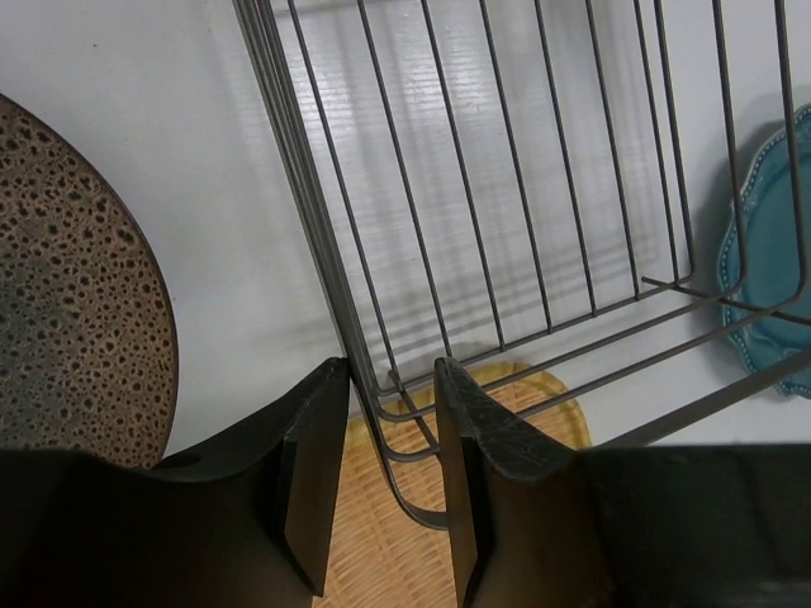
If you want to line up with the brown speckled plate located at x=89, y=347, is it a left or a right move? left
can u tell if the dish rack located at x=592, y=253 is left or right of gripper right
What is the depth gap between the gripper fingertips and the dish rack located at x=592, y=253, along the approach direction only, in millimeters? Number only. 132
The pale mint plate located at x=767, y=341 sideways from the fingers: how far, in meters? right 0.256
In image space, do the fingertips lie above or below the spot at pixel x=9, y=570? above
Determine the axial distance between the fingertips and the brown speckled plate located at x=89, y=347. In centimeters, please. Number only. 4.2
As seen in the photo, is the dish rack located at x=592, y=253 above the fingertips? yes
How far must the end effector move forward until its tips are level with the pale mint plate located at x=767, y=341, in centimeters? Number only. 11.7
